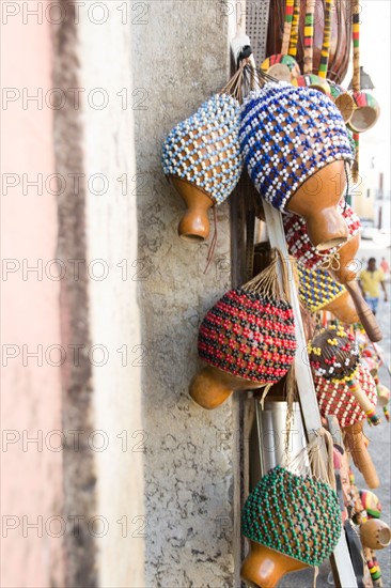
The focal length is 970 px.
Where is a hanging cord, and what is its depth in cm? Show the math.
Pixel: (212, 243)
Endpoints: (205, 273), (215, 205)
Size in the image = √((215 - 205)² + (273 - 205)²) = 69 px
Physical size ≈ 12.4 cm
Distance = focal length × physical size / size in the image = 970 × 12.4 / 69 = 174.3 cm
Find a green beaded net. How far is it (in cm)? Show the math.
Pixel: (293, 516)
Endpoints: (251, 493), (338, 540)
Size in the image = √((338 - 251)² + (540 - 493)²) = 99 px
Physical size ≈ 16.5 cm
Distance = focal length × physical size / size in the image = 970 × 16.5 / 99 = 161.7 cm
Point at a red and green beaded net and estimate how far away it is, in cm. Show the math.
Pixel: (251, 331)
Endpoints: (237, 375), (275, 253)
Size in the image = √((275 - 237)² + (375 - 253)²) = 128 px
Physical size ≈ 21.3 cm
Distance = focal length × physical size / size in the image = 970 × 21.3 / 128 = 161.4 cm
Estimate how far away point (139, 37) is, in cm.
176.4
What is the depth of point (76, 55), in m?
1.287
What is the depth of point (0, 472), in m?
1.179
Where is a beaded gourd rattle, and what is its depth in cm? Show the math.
Pixel: (205, 157)
Endpoints: (186, 238), (241, 67)
Size in the image = √((241 - 186)² + (238 - 67)²) = 180 px
Physical size ≈ 30.6 cm
Distance = focal length × physical size / size in the image = 970 × 30.6 / 180 = 164.9 cm
